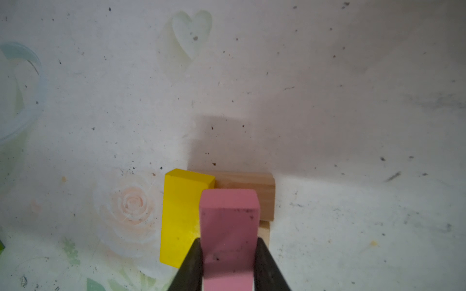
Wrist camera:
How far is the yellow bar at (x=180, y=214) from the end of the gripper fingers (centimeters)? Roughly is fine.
The gap between the jaw tips and the yellow bar at (x=180, y=214) is about 4 cm.
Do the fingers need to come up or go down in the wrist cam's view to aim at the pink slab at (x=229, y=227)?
To aim directly at the pink slab at (x=229, y=227), the end effector must shift, in its own camera frame, up.
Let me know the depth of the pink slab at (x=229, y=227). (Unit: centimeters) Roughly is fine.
Seen from the camera, the pink slab at (x=229, y=227) lies at a depth of 8 cm.
